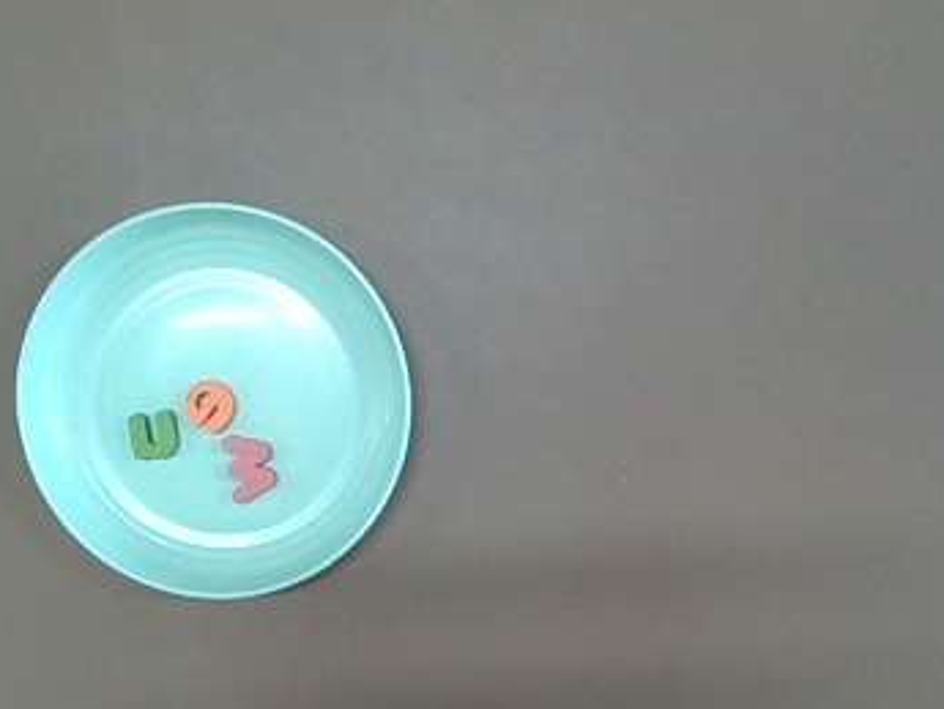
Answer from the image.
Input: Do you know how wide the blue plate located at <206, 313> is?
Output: Around 7.8 inches, I'd say.
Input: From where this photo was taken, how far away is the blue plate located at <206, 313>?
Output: Estimated at 21.5 inches.
